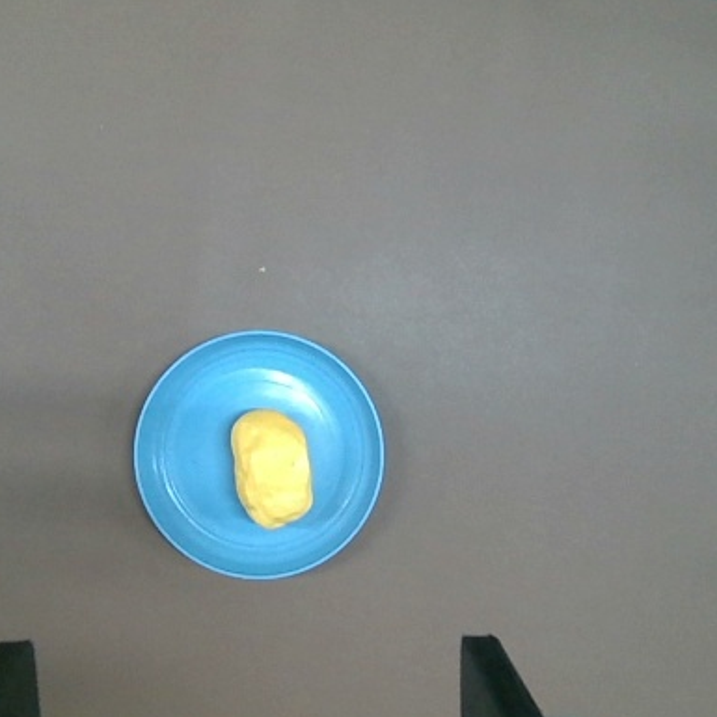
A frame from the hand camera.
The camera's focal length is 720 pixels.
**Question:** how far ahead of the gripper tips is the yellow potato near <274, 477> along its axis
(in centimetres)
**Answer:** 37.4 centimetres

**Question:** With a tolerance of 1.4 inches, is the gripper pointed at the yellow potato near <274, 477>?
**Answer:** no

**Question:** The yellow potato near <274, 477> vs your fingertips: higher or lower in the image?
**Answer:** higher

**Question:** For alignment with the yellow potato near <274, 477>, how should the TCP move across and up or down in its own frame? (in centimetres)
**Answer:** left by 0.2 centimetres, down by 5.1 centimetres

